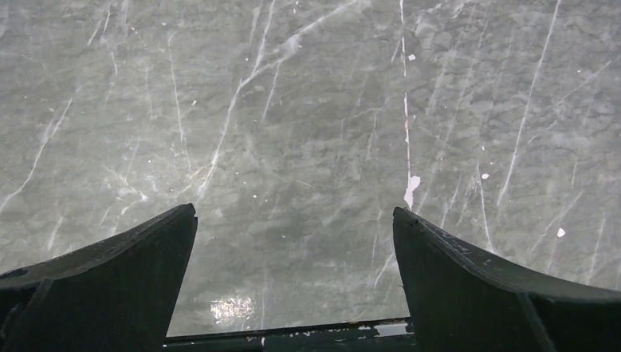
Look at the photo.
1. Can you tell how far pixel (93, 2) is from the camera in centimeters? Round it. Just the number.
29
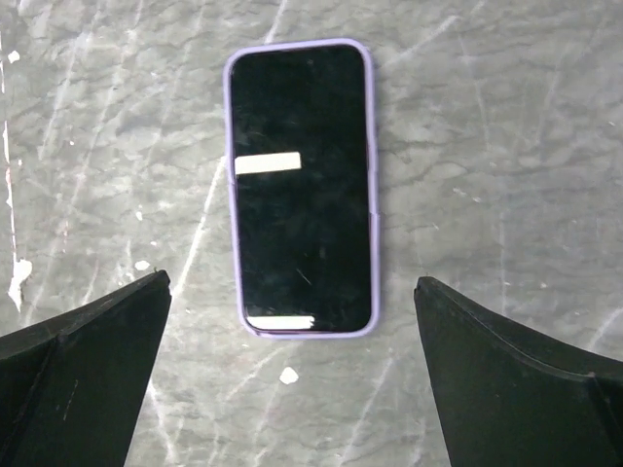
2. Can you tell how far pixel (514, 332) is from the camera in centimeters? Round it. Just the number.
9
